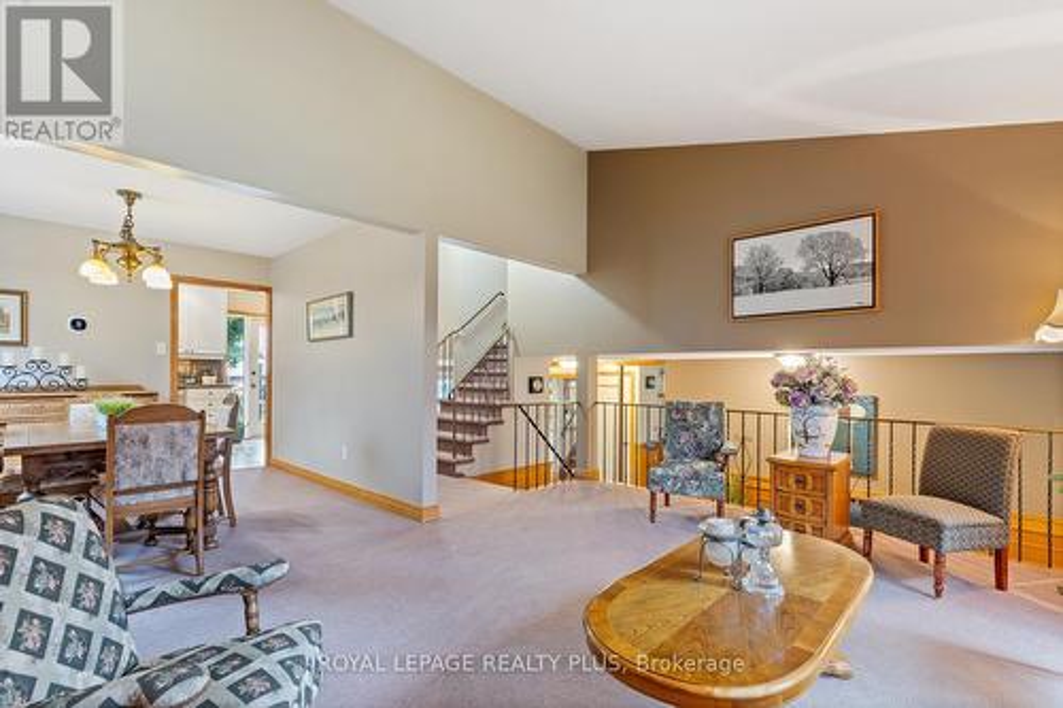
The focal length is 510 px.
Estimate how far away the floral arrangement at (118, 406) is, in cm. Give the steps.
Edge pixels: (96, 407), (136, 405)
Physical span ≈ 27.0 cm
Span in pixels = √((136 - 96)² + (407 - 405)²) = 40 px
Depth = focal length · physical span / span in pixels = 510 · 27.0 / 40 = 344.2 cm
